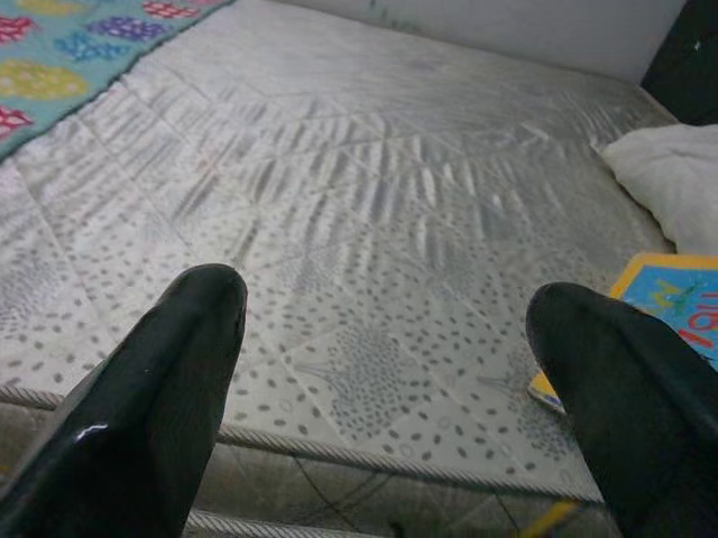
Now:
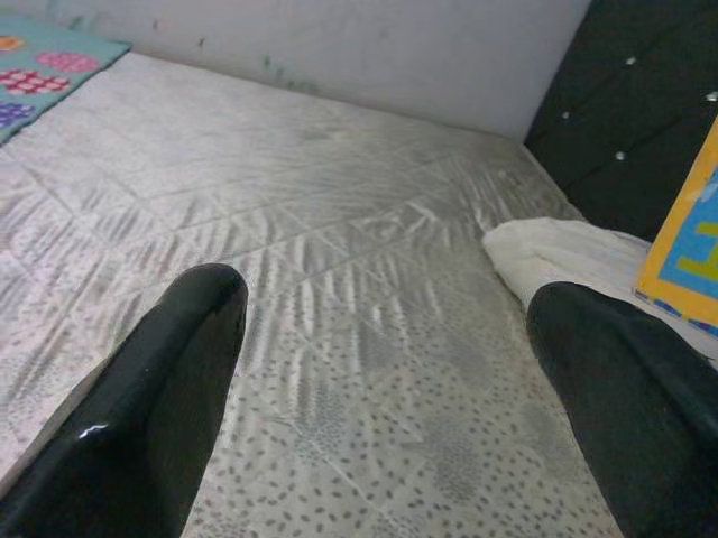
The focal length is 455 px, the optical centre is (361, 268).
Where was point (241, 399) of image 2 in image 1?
[373, 244]
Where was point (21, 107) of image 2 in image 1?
[162, 26]
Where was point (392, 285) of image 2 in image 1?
[509, 181]
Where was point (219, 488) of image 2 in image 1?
[359, 303]
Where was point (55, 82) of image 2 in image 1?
[188, 11]
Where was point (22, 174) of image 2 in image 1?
[168, 73]
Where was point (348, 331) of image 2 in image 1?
[469, 209]
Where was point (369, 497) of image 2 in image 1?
[503, 333]
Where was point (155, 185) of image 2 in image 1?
[279, 88]
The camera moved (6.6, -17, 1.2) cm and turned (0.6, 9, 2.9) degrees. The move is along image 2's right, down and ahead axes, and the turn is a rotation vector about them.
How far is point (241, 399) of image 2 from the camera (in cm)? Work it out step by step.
Same point in image 1: (373, 244)
Lens distortion: small
With the camera's turn undone = (373, 244) rotated by (-0.6, -9, -2.9) degrees = (300, 250)
Disparity in y = 250 - 399 = -149 px
Pixels from centre = 250 - 268 = -18 px
Depth = (focal length * move down - pixels from centre * move ahead) / disparity = (455 * (-17) - (-18) * 1.2) / (-149) = (-7735 - (-21.6)) / (-149) = -7713.4 / (-149) = 51.8 cm
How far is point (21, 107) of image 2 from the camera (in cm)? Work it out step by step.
Same point in image 1: (162, 26)
Lens distortion: small
With the camera's turn undone = (162, 26) rotated by (-0.6, -9, -2.9) degrees = (58, 24)
Disparity in y = 24 - 107 = -83 px
Pixels from centre = 24 - 268 = -244 px
Depth = (focal length * move down - pixels from centre * move ahead) / disparity = (455 * (-17) - (-244) * 1.2) / (-83) = (-7735 - (-292.8)) / (-83) = -7442.2 / (-83) = 89.7 cm
